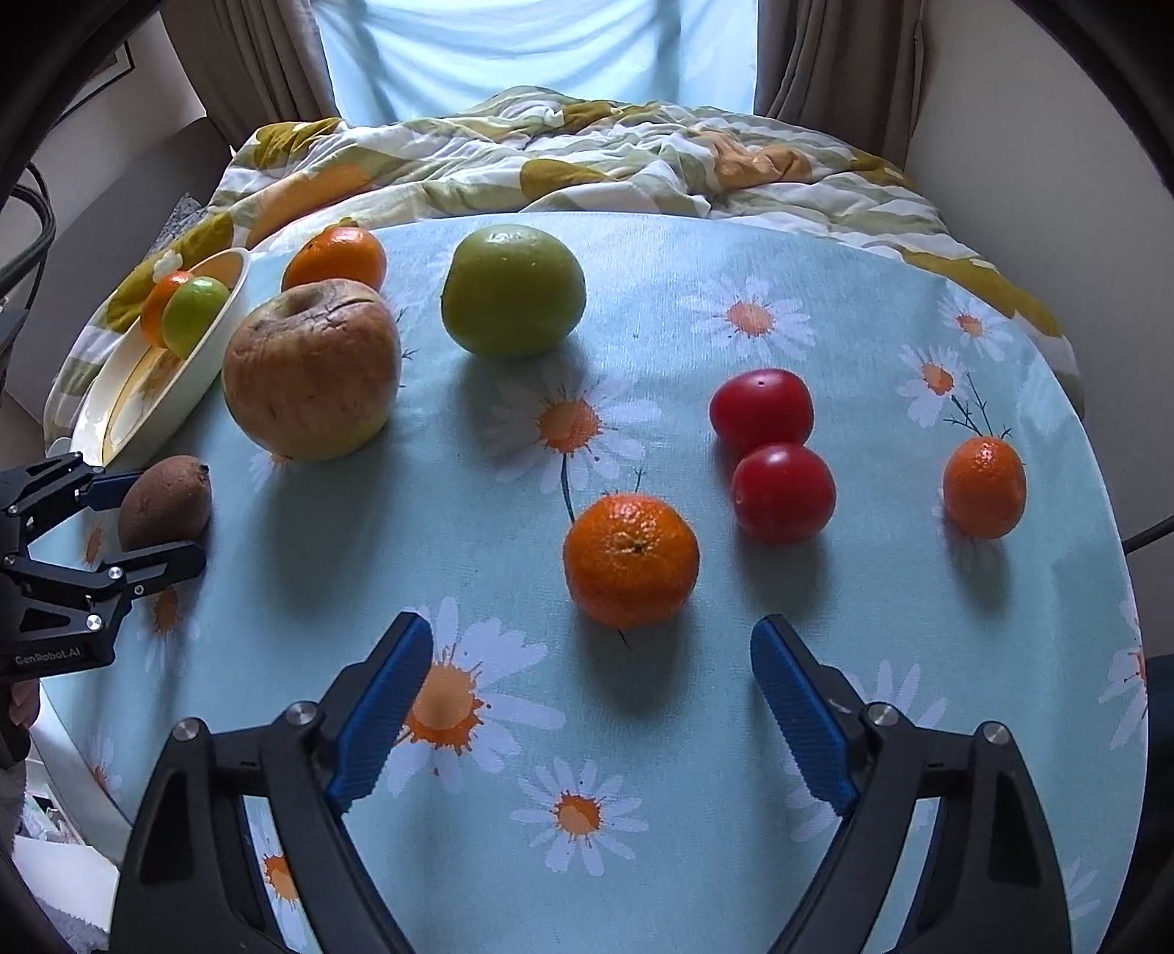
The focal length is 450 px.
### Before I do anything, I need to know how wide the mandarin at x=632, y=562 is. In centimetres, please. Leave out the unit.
3.4

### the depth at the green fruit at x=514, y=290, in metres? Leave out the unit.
0.140

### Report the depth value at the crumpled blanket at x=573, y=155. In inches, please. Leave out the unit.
26.2

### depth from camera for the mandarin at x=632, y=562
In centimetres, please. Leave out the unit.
10.5

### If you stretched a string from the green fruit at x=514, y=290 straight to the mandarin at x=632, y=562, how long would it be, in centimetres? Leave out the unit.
9.9

